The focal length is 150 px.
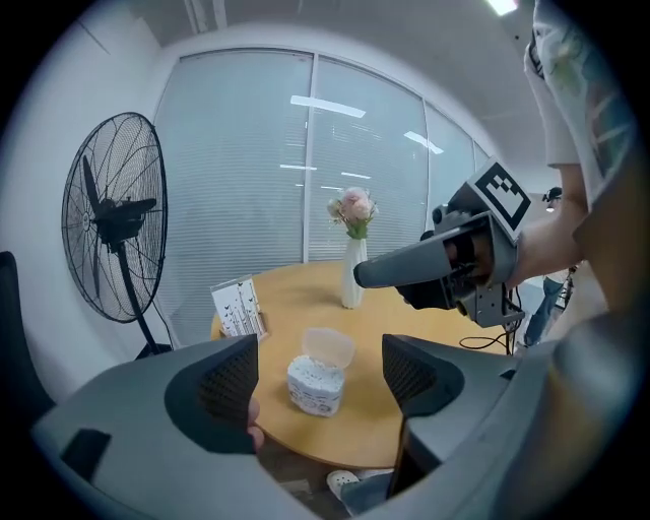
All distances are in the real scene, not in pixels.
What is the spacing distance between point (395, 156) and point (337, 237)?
32.22 inches

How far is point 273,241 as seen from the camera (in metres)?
0.919

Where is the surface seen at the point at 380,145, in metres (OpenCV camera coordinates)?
(0.421, -0.862, 0.967)

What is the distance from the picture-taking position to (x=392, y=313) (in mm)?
424

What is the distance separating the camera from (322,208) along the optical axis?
3.157ft

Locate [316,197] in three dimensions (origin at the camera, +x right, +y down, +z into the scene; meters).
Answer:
(-0.053, -0.394, 0.934)

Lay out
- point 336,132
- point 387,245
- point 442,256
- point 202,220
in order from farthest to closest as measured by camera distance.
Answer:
point 387,245 > point 336,132 > point 202,220 > point 442,256

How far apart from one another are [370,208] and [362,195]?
3.7 centimetres

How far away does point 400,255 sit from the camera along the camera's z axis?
0.122m

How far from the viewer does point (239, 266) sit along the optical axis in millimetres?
886

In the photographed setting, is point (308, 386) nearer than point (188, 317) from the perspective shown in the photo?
Yes

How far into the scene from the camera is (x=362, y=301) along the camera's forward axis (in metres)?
0.503

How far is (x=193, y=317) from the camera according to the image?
85.0 centimetres

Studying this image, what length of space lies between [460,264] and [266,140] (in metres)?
1.084

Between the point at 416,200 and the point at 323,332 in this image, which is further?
the point at 416,200

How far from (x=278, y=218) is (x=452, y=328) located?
957mm

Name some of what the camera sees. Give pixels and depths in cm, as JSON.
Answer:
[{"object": "container", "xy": [313, 384], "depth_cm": 14.7}]

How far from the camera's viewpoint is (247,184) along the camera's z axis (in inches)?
31.40
